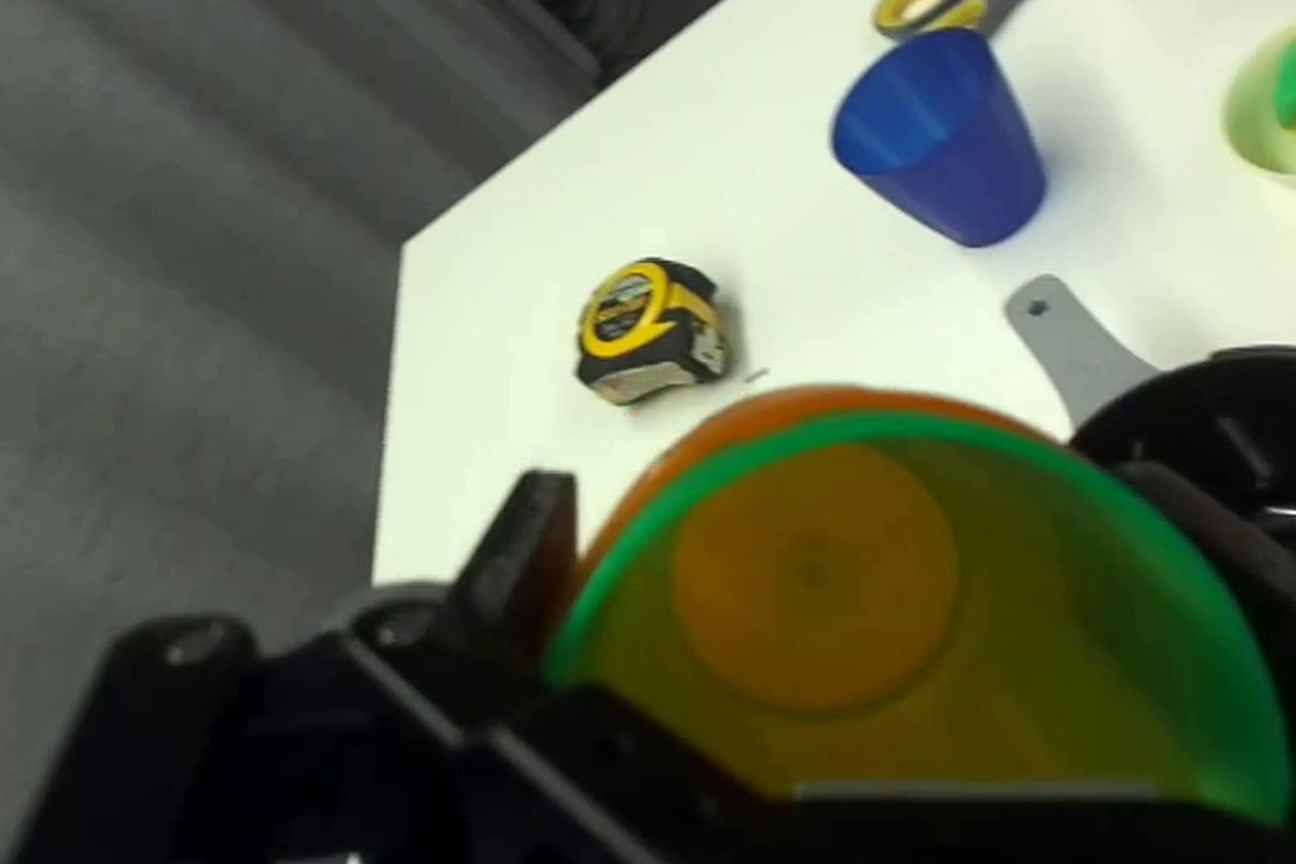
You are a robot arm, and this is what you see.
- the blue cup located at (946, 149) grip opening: 7 cm
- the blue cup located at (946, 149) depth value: 51 cm
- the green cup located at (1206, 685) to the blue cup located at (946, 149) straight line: 40 cm
